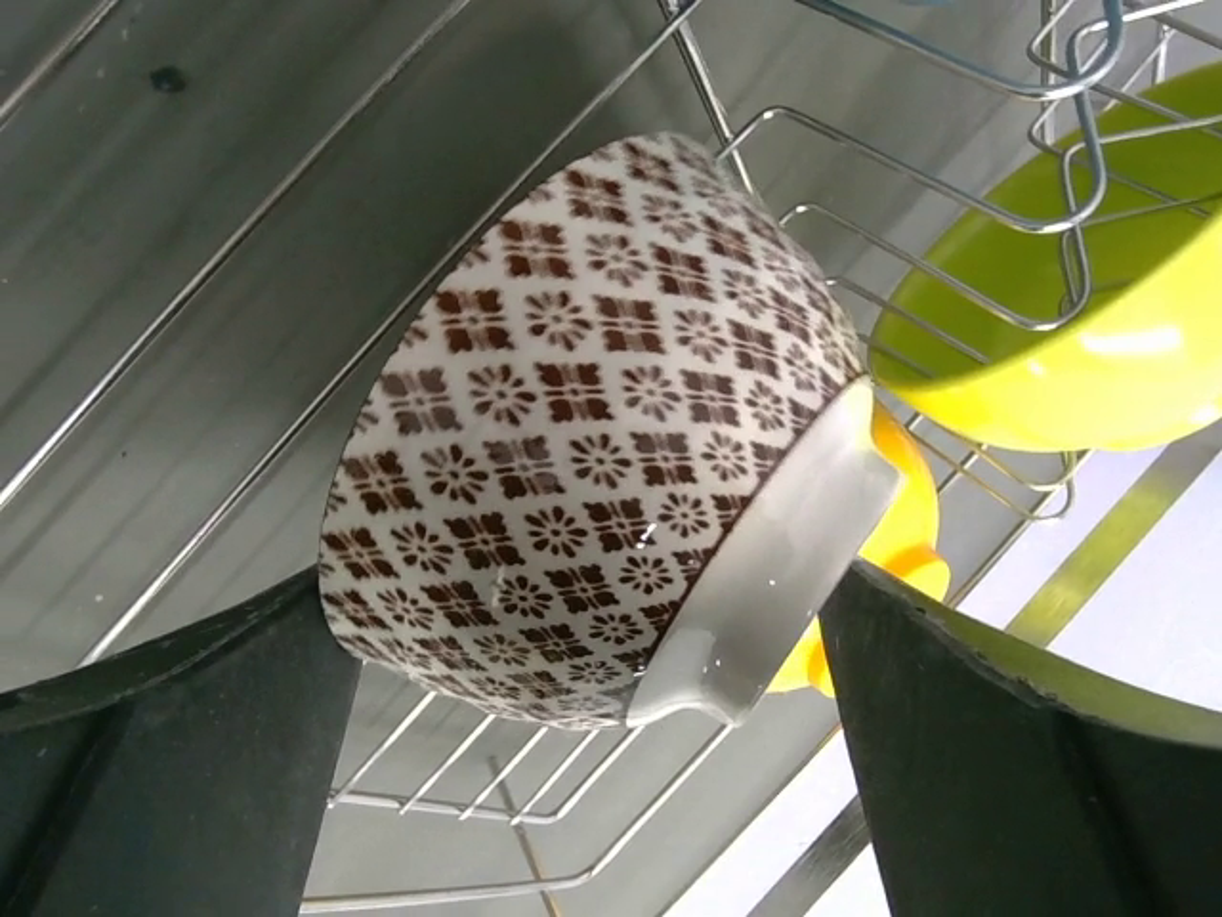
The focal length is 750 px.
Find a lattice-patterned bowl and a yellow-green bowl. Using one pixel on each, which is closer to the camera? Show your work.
Lattice-patterned bowl: at (613, 478), depth ≈ 8.9 cm
Yellow-green bowl: at (1127, 377), depth ≈ 16.6 cm
Depths: 8.9 < 16.6
Answer: lattice-patterned bowl
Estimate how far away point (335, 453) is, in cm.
17.3
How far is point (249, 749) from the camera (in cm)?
9.8
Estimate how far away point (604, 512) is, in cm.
9.0
